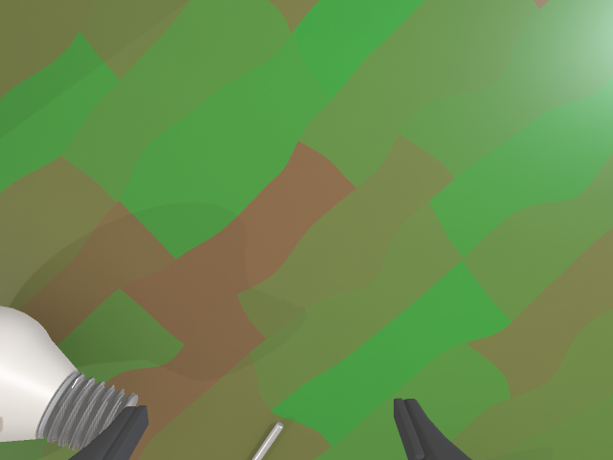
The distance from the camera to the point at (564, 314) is 18.8 cm.
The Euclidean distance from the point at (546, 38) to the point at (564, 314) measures 11.4 cm.
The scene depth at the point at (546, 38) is 16.7 cm.
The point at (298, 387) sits 19.1 cm from the camera.
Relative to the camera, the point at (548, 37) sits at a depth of 16.7 cm.
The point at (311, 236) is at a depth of 17.9 cm.
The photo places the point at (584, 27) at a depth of 16.7 cm.
